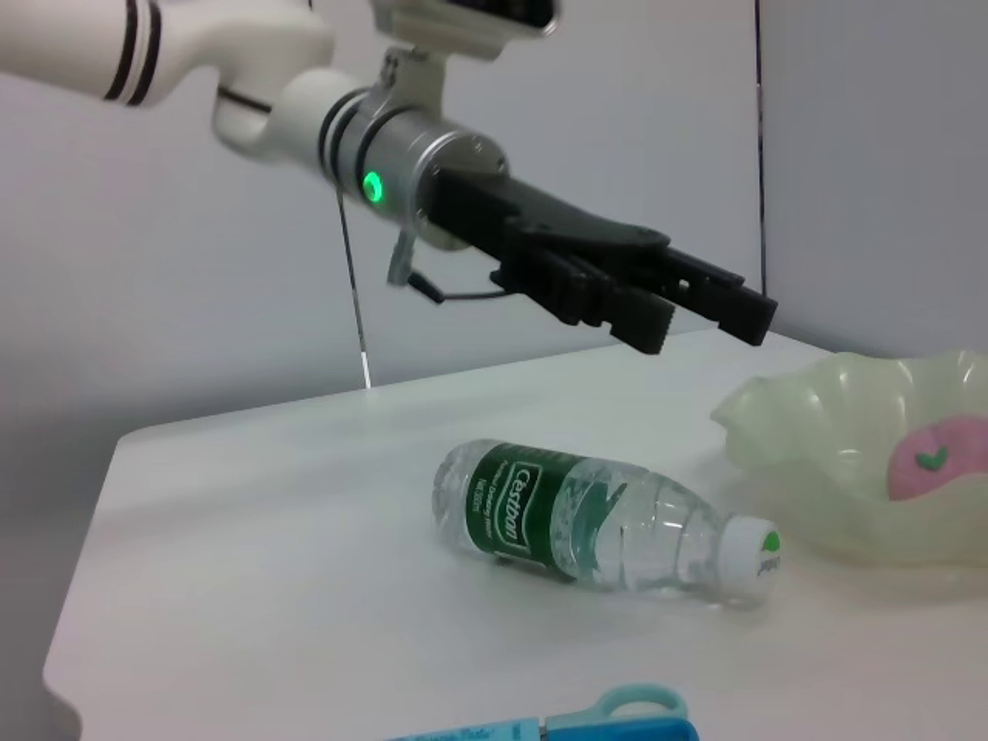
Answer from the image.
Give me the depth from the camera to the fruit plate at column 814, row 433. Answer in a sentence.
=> That's 56.2 centimetres.
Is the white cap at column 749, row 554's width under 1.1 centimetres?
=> no
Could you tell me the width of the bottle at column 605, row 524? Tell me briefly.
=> About 5.8 centimetres.
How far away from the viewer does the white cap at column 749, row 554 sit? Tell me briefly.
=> Maybe 40.3 centimetres.
